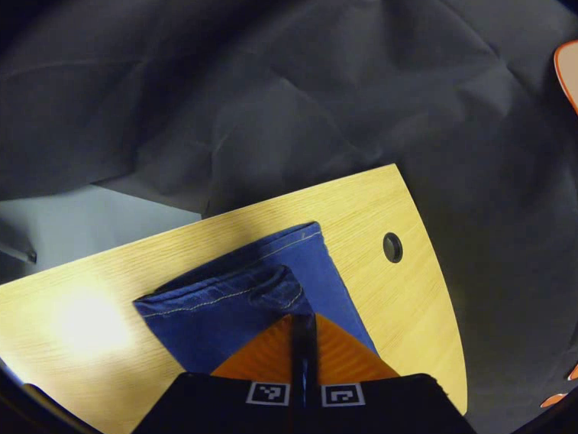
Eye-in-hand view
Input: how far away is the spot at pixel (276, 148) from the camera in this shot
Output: 577 millimeters from the camera.
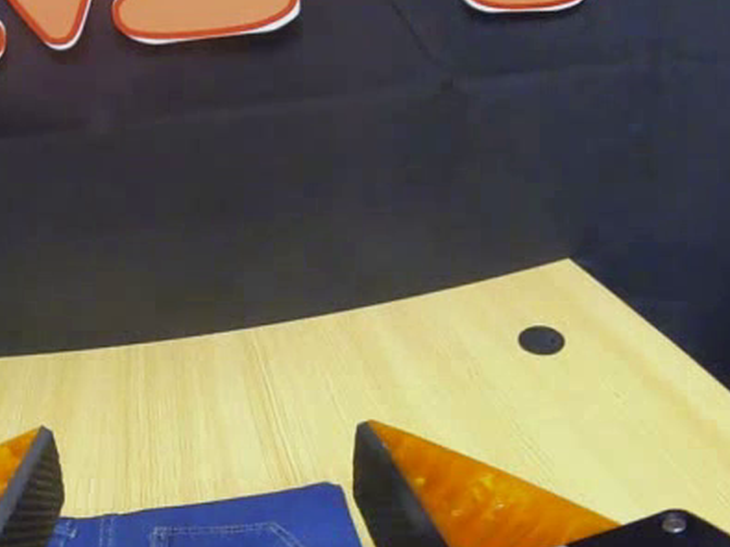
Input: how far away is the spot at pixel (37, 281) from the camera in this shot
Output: 554 millimeters from the camera.
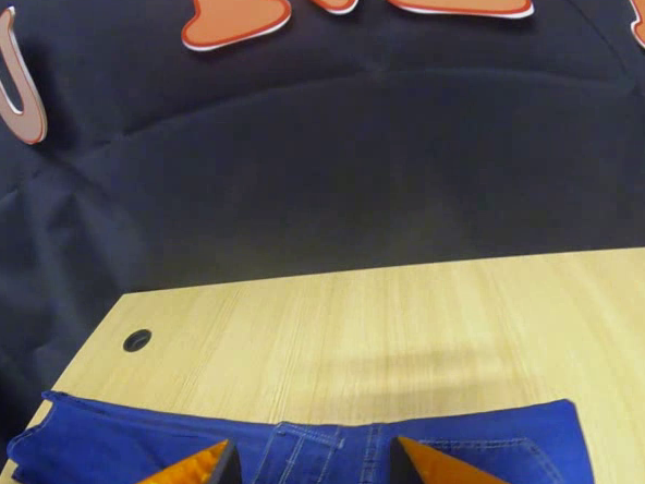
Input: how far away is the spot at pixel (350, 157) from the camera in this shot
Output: 400 millimeters from the camera.
